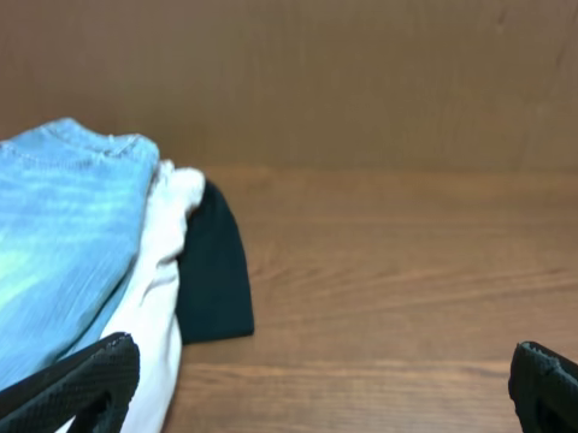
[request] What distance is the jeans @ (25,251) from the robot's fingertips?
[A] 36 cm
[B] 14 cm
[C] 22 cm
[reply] A
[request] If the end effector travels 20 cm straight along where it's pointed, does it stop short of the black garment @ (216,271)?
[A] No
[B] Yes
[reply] B
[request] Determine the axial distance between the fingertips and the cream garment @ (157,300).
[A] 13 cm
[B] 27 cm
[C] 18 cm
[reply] C
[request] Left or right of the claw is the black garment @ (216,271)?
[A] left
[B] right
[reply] A
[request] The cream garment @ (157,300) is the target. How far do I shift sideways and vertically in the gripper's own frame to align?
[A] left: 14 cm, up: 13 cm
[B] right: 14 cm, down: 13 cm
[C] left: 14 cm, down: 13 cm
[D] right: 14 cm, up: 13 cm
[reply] C
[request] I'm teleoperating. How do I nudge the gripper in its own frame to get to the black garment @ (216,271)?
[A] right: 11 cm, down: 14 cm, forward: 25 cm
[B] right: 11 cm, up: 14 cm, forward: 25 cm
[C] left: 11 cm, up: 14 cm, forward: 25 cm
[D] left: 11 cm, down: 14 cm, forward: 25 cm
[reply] D
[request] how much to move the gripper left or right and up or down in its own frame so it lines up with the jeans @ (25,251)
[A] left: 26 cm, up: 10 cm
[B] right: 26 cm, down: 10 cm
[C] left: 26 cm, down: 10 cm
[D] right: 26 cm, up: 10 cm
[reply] C
